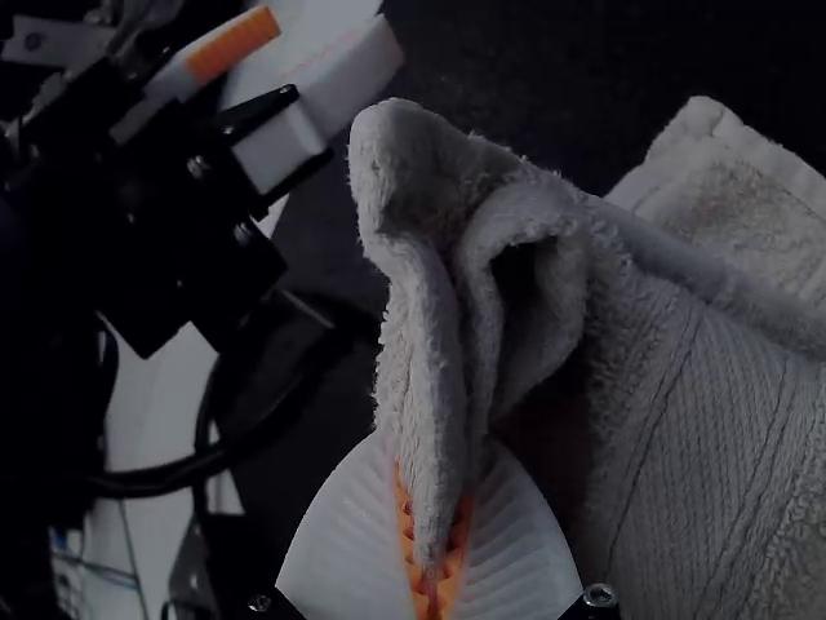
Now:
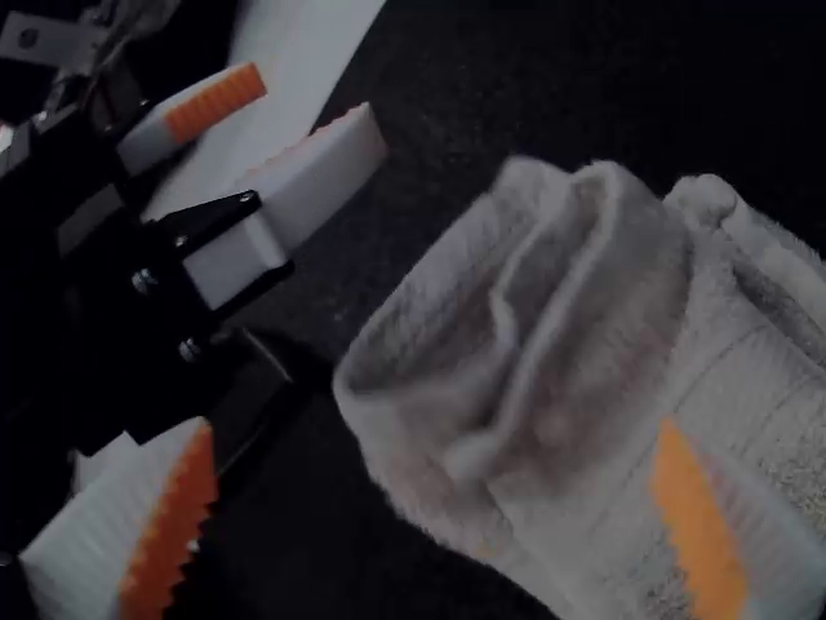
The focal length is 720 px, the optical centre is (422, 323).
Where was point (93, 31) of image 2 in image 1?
[99, 31]
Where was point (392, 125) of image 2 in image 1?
[413, 88]
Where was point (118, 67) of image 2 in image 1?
[131, 55]
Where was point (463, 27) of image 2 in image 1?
out of view
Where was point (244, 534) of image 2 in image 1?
[291, 486]
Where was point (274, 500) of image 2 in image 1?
[320, 449]
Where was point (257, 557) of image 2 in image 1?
[306, 507]
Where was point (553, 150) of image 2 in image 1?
[564, 96]
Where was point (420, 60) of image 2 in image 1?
[434, 27]
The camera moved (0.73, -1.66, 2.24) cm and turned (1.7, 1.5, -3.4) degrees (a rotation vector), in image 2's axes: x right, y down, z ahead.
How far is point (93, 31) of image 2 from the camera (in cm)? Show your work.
Match in image 1: (99, 31)
Lens distortion: too large to triangulate
Depth ~ 130.8 cm
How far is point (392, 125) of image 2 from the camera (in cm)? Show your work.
Match in image 1: (413, 88)
Lens distortion: too large to triangulate
Depth ~ 34.2 cm
